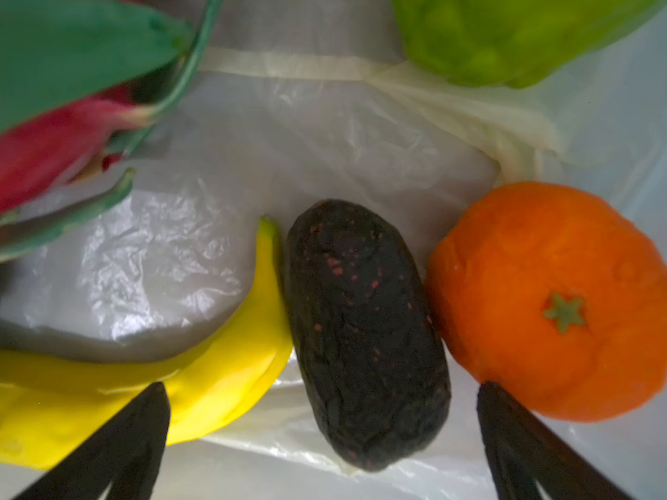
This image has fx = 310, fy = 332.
> Suppose I flip the picture like a mirror. Where does the blackish avocado land relative to the bumpy green fruit @ 513,15: right or left?
1. right 2. left
1. right
> If the blackish avocado were knocked directly away from the orange @ 561,302, would it slide toward the right or left edge of the picture?
1. left 2. right
1. left
> If the photo were flipped upside down, which of the bumpy green fruit @ 513,15 or the blackish avocado would end up nearer the bottom edge?
1. the blackish avocado 2. the bumpy green fruit
2. the bumpy green fruit
